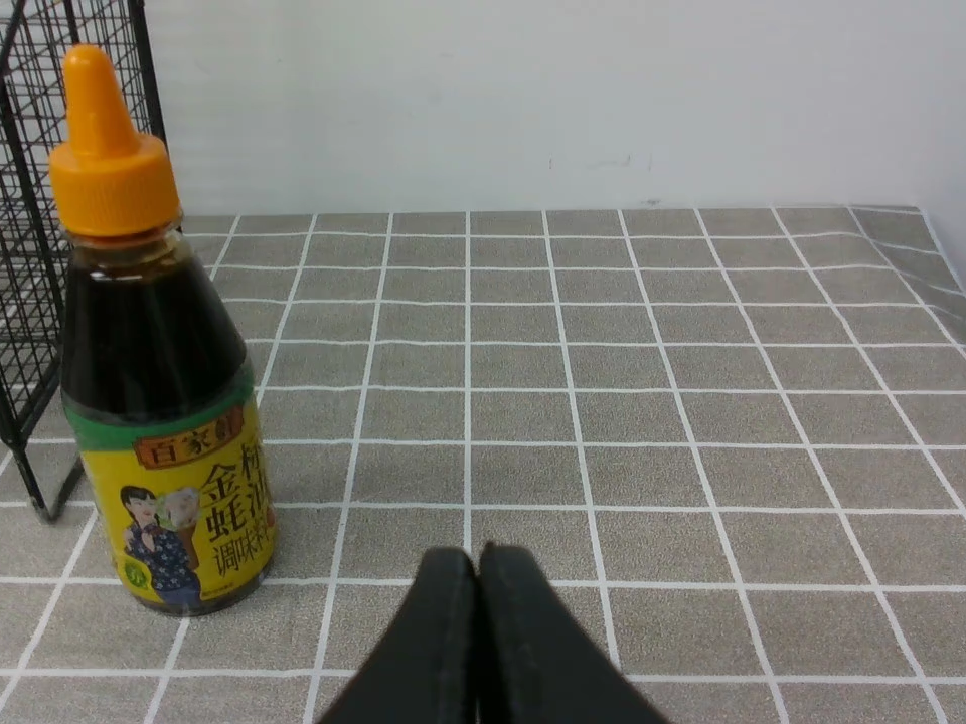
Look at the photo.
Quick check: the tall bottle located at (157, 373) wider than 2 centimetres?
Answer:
yep
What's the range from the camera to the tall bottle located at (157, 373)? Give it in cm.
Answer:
26
